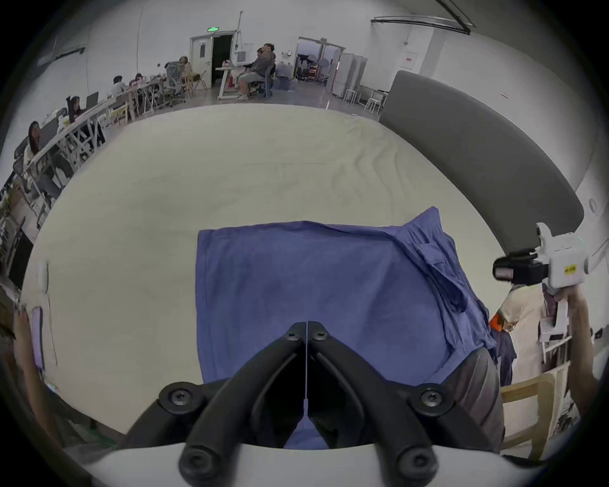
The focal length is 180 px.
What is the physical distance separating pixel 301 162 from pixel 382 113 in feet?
3.876

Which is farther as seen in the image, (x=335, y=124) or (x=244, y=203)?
(x=335, y=124)

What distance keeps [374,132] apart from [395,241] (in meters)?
0.894

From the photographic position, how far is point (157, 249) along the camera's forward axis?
10.34 inches

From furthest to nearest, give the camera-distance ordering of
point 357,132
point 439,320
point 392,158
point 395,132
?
1. point 395,132
2. point 357,132
3. point 392,158
4. point 439,320

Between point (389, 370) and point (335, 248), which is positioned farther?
point (335, 248)

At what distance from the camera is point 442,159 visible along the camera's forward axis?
75.9 cm

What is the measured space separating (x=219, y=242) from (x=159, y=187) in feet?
0.900

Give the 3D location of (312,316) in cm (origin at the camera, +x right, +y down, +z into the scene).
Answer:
(1.1, 10.5, 24.9)

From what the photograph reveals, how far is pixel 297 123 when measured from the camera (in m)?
0.732

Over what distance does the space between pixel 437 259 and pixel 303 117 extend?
929 millimetres

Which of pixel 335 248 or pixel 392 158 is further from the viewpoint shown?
pixel 392 158

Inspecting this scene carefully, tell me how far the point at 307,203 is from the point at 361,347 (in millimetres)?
304

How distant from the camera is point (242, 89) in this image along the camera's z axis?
255.5 cm

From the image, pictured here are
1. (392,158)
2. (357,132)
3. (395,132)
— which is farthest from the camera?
(395,132)

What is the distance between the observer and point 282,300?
256mm

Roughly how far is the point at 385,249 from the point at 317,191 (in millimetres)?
211

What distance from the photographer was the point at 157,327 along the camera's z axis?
191mm

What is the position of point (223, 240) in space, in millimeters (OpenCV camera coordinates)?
(-143, -6, 297)

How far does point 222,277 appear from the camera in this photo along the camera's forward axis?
0.849 ft

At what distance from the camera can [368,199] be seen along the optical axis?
449 millimetres

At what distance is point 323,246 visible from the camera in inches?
12.94

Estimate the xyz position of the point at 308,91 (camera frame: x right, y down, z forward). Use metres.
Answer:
(0.123, -5.200, 4.700)
